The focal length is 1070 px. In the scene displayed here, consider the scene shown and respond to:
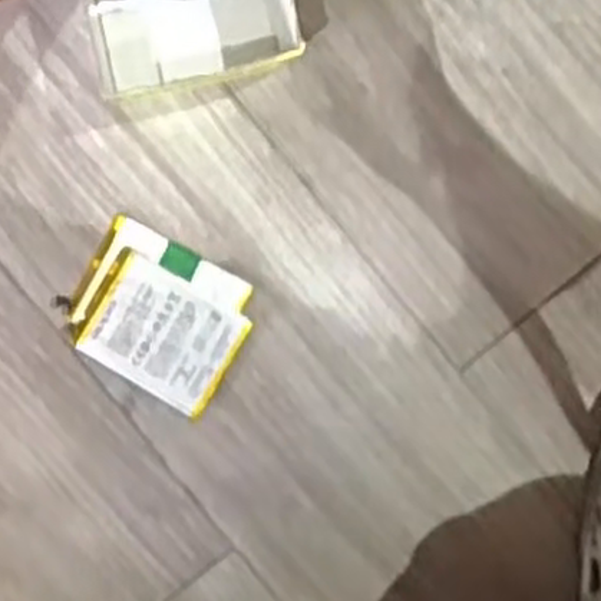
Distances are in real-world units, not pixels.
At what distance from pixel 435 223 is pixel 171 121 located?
0.489 ft

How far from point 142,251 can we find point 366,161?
127 millimetres

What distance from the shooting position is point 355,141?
1.867 feet

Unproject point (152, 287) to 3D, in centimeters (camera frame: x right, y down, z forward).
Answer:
(-7.8, -0.7, 56.2)

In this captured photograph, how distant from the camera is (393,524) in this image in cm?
59.8

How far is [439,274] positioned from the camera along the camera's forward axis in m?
0.581

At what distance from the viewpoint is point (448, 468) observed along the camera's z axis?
0.596 metres

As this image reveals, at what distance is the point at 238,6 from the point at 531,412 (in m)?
0.265

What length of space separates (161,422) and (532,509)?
0.203m

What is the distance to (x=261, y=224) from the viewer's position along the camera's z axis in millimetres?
568

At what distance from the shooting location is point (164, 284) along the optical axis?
0.562 metres

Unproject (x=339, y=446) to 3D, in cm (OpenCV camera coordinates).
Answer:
(2.0, 7.7, 59.0)

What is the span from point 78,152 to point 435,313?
0.207 metres

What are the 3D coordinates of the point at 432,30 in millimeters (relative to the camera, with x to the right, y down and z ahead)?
(69, -141, 562)

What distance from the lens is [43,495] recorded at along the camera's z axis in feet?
1.905

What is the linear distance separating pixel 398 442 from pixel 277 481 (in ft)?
0.222

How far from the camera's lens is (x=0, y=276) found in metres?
0.563

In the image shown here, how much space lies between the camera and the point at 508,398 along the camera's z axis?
59.4 centimetres
